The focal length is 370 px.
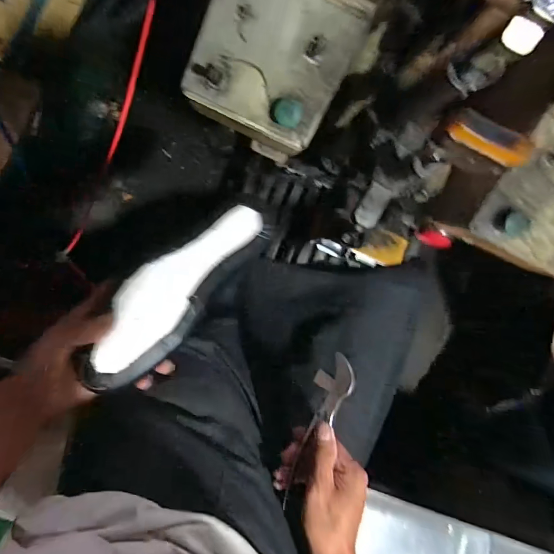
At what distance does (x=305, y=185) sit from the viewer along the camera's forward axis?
3.793 feet

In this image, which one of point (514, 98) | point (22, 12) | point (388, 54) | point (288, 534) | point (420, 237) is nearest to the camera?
point (288, 534)

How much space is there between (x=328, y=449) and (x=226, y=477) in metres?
0.126

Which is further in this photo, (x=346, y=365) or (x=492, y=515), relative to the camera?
(x=492, y=515)

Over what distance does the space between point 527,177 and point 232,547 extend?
0.681 m

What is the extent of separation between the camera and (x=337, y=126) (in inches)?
42.90

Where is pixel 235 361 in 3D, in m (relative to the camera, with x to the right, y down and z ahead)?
(-0.065, 0.118, 0.535)

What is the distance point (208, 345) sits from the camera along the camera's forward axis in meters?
0.526

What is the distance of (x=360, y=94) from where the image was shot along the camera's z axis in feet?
3.397

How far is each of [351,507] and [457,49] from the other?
749 mm

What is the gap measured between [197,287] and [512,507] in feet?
4.319

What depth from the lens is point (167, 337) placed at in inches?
14.88

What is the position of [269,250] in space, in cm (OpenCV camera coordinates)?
(-3.3, -8.7, 118.0)

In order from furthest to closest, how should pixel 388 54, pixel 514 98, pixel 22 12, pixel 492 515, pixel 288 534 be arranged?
1. pixel 492 515
2. pixel 388 54
3. pixel 514 98
4. pixel 22 12
5. pixel 288 534

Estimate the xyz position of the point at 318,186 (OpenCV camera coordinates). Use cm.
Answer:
(11.6, -28.0, 114.9)

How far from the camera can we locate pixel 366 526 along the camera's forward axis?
712 millimetres

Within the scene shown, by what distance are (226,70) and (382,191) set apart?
32.4 cm

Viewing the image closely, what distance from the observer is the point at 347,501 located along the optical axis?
41.6 cm

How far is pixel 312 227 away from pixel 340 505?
856 millimetres

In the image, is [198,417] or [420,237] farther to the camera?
[420,237]

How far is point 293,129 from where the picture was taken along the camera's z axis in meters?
0.605

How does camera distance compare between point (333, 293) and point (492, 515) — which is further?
point (492, 515)

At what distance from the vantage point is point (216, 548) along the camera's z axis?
14.02 inches
